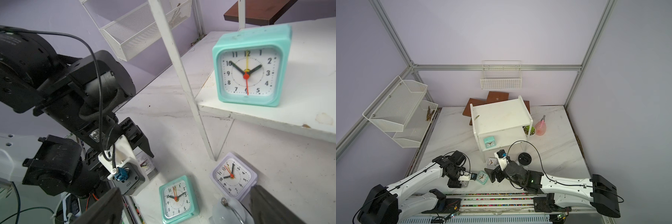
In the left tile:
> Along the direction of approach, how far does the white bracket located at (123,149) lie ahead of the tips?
approximately 12 cm
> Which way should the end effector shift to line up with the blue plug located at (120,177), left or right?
left
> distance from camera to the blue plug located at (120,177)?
approximately 19 cm
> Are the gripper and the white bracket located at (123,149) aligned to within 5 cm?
no
